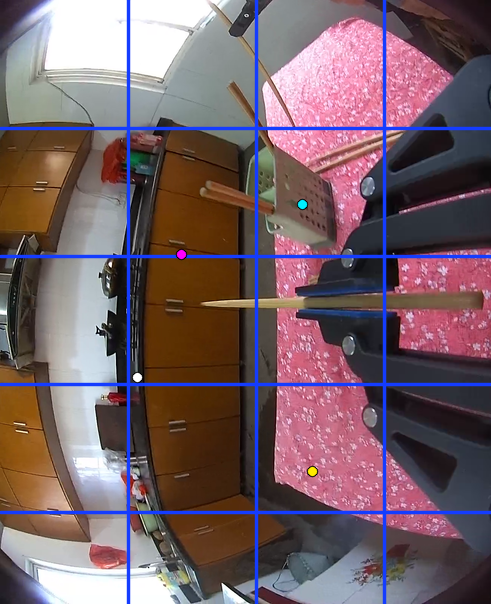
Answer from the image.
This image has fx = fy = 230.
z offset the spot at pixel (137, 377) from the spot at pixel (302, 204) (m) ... 0.88
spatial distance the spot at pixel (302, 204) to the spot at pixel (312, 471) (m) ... 0.45
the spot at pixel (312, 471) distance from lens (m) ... 0.32
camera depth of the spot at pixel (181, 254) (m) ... 1.41
